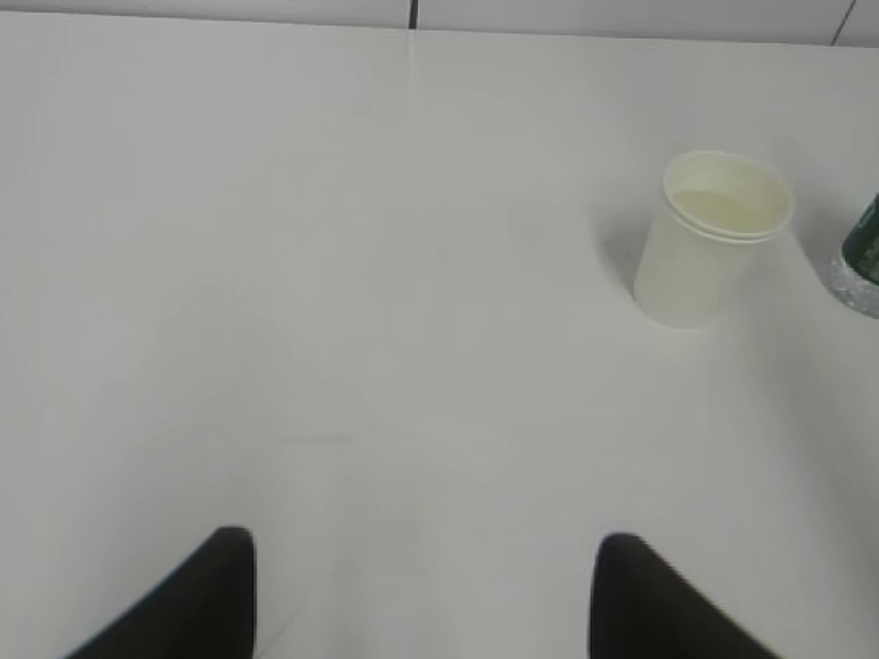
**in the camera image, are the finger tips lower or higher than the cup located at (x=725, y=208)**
lower

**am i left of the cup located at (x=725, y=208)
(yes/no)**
yes

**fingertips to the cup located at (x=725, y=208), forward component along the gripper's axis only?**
about 35.6 centimeters

